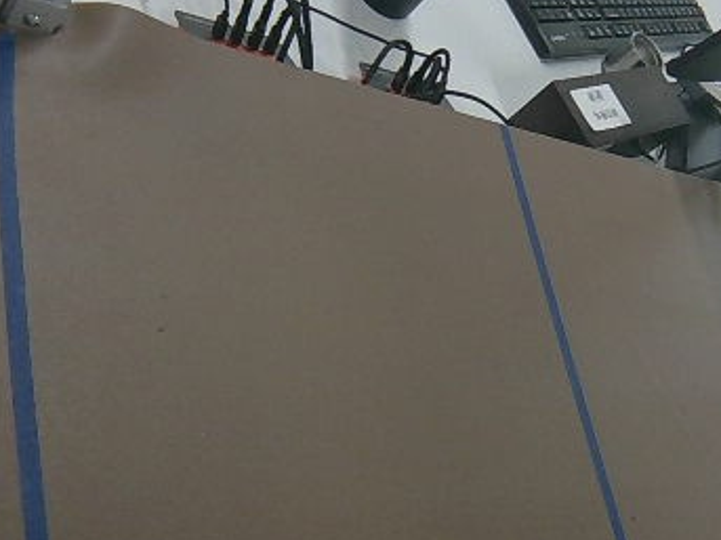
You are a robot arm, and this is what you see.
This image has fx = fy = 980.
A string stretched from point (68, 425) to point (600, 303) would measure 45.0 cm.
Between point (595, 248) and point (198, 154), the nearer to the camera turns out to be point (198, 154).
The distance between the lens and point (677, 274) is 87.2 cm.
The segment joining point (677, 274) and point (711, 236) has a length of 9.7 cm.
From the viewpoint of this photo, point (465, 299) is 69.3 cm away.
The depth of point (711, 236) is 94.1 cm.
